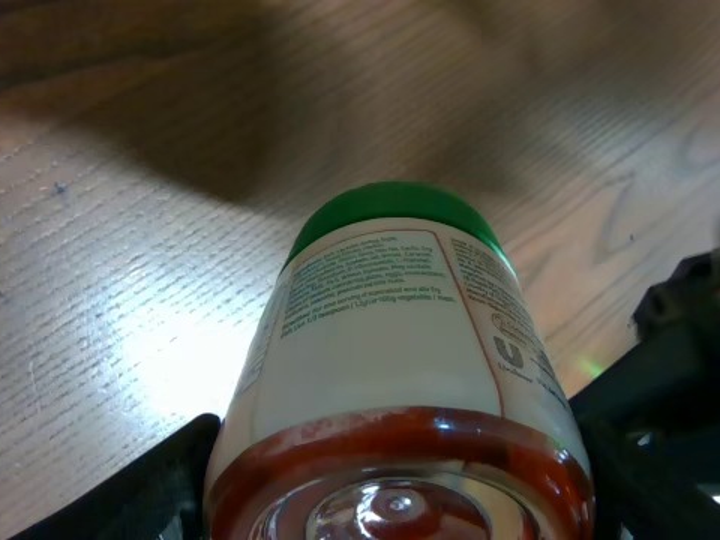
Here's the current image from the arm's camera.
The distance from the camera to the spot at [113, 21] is 6.0 inches.
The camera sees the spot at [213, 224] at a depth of 7.4 inches.
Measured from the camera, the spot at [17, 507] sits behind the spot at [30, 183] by 1.1 inches.
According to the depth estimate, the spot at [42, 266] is 6.5 inches from the camera.
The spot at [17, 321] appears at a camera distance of 6.5 inches.
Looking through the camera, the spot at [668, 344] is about 6.0 inches away.
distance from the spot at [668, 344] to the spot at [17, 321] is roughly 8.4 inches
